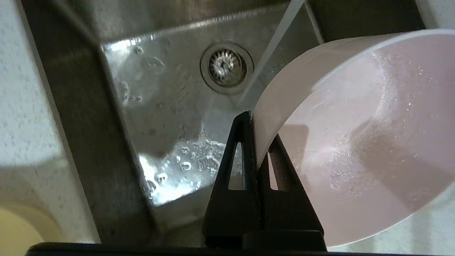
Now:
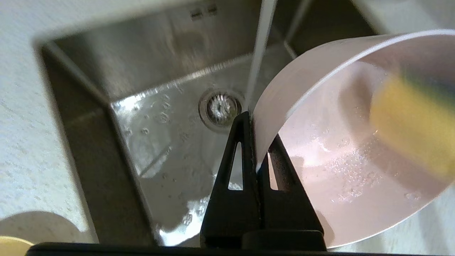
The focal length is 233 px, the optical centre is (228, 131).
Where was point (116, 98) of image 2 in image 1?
[107, 39]
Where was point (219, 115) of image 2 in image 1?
[221, 72]
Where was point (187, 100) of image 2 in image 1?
[188, 52]
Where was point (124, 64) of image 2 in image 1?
[119, 0]
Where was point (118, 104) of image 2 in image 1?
[109, 47]
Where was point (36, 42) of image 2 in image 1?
out of view
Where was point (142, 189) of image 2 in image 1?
[133, 145]
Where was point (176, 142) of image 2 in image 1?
[173, 99]
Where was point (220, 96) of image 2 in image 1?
[225, 51]
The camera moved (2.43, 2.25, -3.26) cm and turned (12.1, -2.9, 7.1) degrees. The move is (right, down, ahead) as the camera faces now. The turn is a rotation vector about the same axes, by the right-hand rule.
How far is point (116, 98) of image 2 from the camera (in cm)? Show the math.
Match in image 1: (107, 39)
Lens distortion: small
Without the rotation = (107, 39) rotated by (-12.1, 2.9, -7.1) degrees = (121, 107)
Shift in y = 107 − 98 = 9 px, too small to triangulate
Estimated depth ≈ 50.9 cm
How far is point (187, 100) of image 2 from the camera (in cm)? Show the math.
Match in image 1: (188, 52)
Lens distortion: small
Without the rotation = (188, 52) rotated by (-12.1, 2.9, -7.1) degrees = (196, 109)
Shift in x = 196 − 187 = 9 px, too small to triangulate
Estimated depth ≈ 54.6 cm
